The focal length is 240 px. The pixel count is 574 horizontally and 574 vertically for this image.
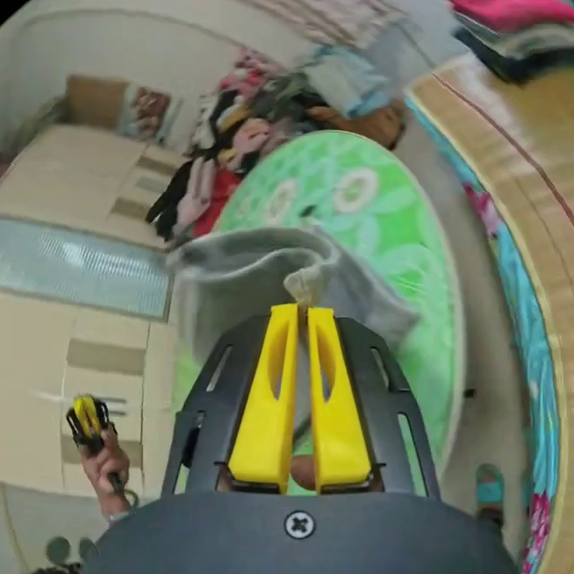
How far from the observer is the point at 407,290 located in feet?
0.769

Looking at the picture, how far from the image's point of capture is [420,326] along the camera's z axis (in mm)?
211

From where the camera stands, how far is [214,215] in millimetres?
1482

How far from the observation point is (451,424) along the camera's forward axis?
0.156 metres

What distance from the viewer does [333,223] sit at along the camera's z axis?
1.237 ft

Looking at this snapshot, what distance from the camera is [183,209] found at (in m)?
1.398
